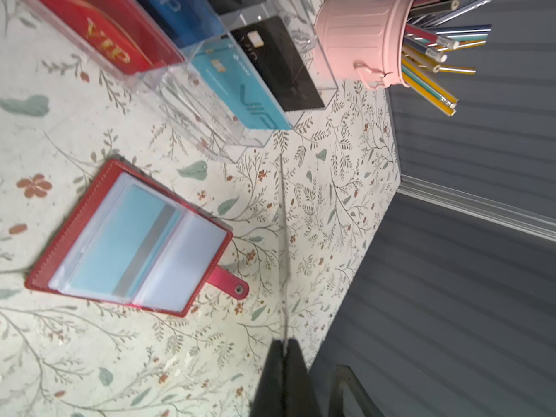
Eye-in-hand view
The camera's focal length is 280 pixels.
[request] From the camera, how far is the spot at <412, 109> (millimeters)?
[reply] Roughly 595 mm
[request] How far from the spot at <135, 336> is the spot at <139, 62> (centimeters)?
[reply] Roughly 24.2 cm
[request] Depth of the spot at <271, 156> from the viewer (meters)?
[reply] Roughly 0.355 m
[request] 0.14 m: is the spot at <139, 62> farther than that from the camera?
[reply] Yes
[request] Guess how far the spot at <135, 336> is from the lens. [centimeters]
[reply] Roughly 29.0 cm
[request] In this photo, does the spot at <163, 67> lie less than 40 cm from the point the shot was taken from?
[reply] Yes
